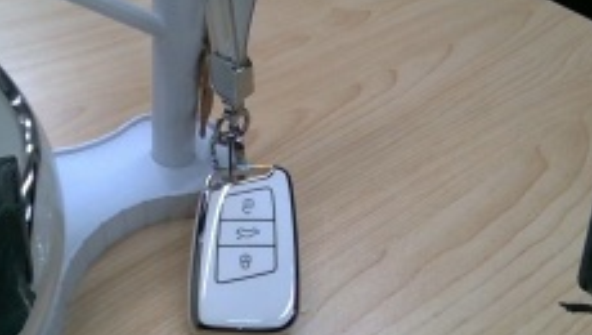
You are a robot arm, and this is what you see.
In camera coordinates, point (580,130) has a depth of 0.35 m.
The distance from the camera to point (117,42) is 0.34 m.
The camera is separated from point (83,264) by 0.21 m.
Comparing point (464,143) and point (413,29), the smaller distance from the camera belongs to point (464,143).
